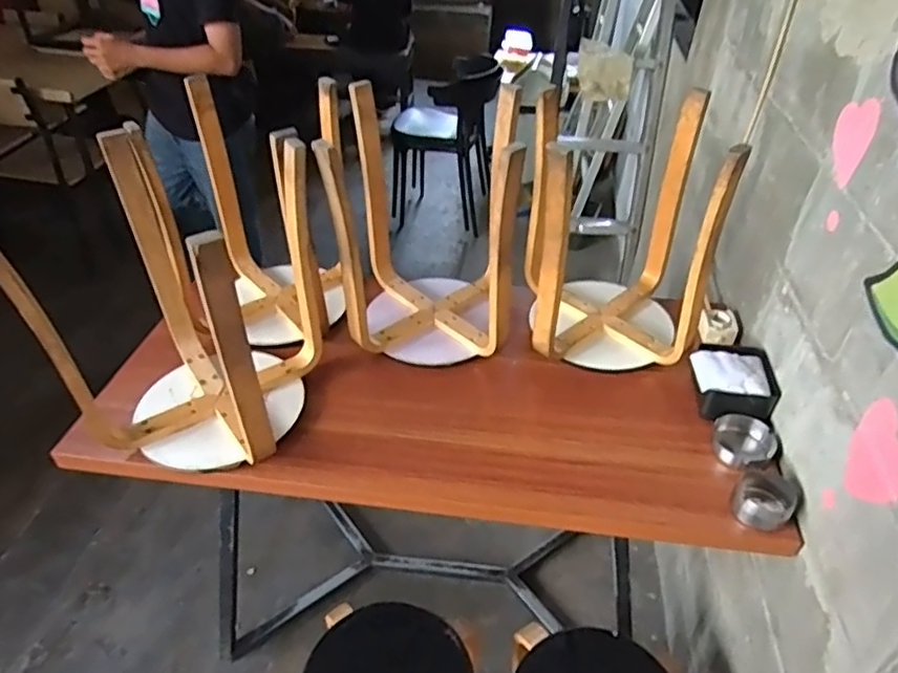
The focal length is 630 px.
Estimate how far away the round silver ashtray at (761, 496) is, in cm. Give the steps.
Opposite edges: (731, 500), (800, 500)
Real size ≈ 10.3 cm
Apparent size = 800 - 731 = 69 px
Distance = focal length × real size / apparent size = 630 × 10.3 / 69 = 94.0 cm
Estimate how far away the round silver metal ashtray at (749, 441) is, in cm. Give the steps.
Opposite edges: (712, 441), (779, 441)
Real size ≈ 11.0 cm
Apparent size = 779 - 712 = 67 px
Distance = focal length × real size / apparent size = 630 × 11.0 / 67 = 103.4 cm
